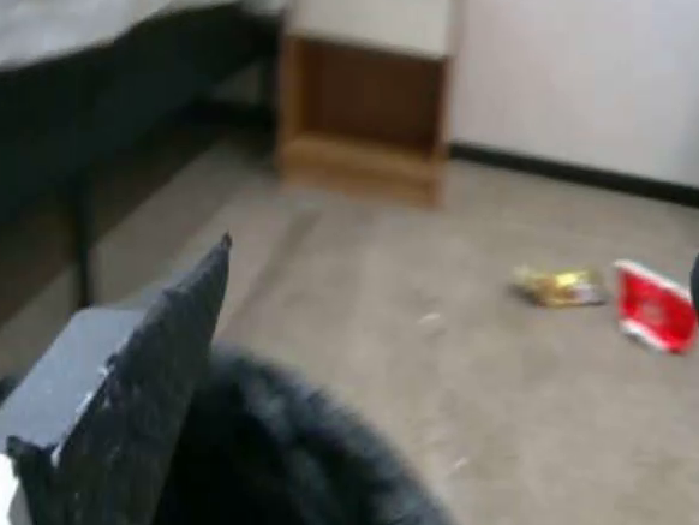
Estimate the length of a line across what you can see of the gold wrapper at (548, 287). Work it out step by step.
Physical size ≈ 18.7 cm
Edge pixels: (515, 286), (605, 289)
Size in pixels = √((605 − 515)² + (289 − 286)²) = 90 px
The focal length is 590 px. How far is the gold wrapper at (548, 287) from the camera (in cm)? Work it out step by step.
Distance from the camera = focal length × physical size ÷ size in pixels = 590 × 18.7 ÷ 90 = 122.6 cm
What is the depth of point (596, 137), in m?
1.75
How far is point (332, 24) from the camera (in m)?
1.33
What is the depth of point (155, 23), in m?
0.91
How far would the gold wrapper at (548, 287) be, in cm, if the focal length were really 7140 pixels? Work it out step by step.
Distance from the camera = focal length × physical size ÷ size in pixels = 7140 × 18.7 ÷ 90 = 1483.5 cm
